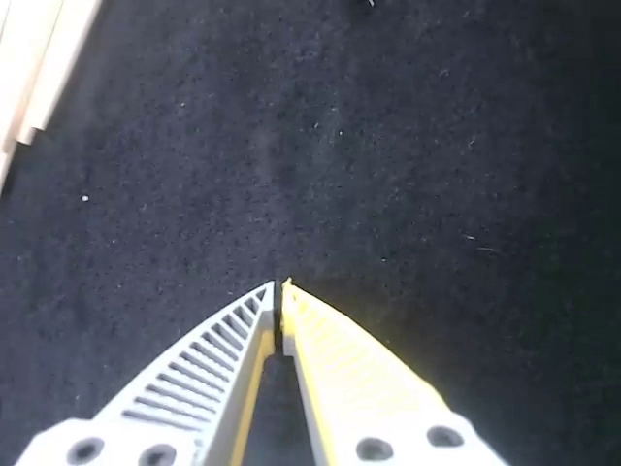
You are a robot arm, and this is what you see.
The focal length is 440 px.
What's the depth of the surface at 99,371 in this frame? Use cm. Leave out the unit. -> 14.7
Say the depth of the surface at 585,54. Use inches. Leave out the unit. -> 5.3
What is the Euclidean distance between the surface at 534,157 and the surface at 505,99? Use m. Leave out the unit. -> 0.020
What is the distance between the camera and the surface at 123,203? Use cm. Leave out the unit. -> 15.0
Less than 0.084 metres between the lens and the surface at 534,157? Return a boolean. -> False
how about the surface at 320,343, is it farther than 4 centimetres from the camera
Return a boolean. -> True
